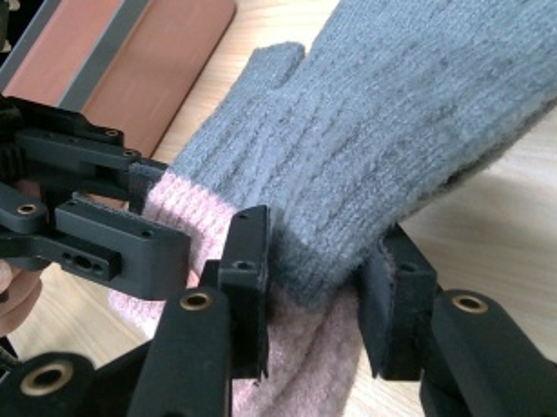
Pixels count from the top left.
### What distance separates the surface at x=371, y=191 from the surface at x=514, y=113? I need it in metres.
0.033 m.

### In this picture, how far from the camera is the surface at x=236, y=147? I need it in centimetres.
12.4 cm.

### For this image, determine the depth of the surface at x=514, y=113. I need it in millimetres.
83 mm.

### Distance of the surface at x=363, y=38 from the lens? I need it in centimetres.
11.8 cm.

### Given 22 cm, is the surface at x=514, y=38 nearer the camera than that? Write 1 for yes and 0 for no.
1

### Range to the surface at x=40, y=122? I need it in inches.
6.8 in.

